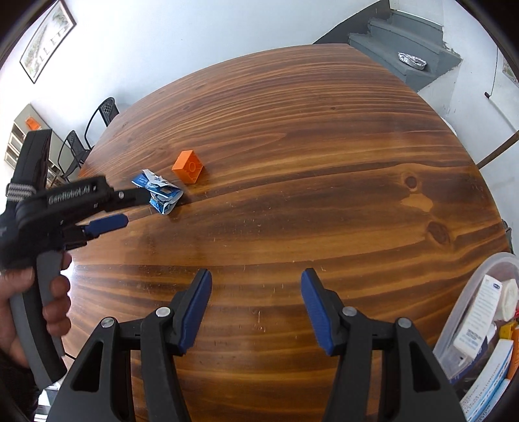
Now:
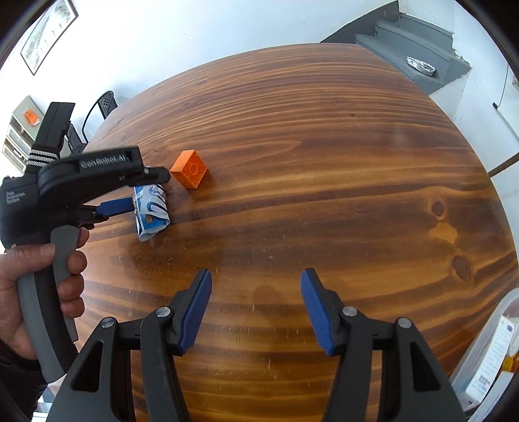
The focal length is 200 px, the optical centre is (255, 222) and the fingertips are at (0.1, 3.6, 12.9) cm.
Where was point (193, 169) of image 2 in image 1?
[191, 167]
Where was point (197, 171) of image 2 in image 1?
[194, 168]
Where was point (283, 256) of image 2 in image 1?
[269, 223]
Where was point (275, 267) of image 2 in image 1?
[262, 233]
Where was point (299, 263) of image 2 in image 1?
[282, 228]
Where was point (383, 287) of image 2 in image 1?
[358, 247]
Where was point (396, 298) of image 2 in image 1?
[372, 257]
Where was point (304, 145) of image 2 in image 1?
[289, 136]
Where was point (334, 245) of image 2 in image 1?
[312, 213]
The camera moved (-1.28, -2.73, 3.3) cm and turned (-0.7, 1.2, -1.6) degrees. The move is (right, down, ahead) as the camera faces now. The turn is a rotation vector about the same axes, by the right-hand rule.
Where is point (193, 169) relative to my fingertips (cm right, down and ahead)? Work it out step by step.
Same point in image 1: (191, 167)
Lens distortion: too large to triangulate
Estimated depth ≈ 20.1 cm
Right of the camera ≈ -6.7 cm
Down from the camera ≈ -5.6 cm
Offset = (right, down, depth) - fingertips = (-6.7, -5.6, 20.1) - (0.1, 3.6, 12.9) = (-6.8, -9.2, 7.2) cm
Between the fingers? no
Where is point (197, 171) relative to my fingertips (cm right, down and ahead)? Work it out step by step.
Same point in image 1: (194, 168)
Lens distortion: small
Without the rotation = (194, 168) rotated by (0.7, -1.2, 1.6) degrees = (191, 163)
Shift in y = 163 - 171 = -8 px, too small to triangulate
Estimated depth ≈ 20.4 cm
Right of the camera ≈ -6.3 cm
Down from the camera ≈ -5.5 cm
Offset = (right, down, depth) - fingertips = (-6.3, -5.5, 20.4) - (0.1, 3.6, 12.9) = (-6.4, -9.1, 7.5) cm
Between the fingers? no
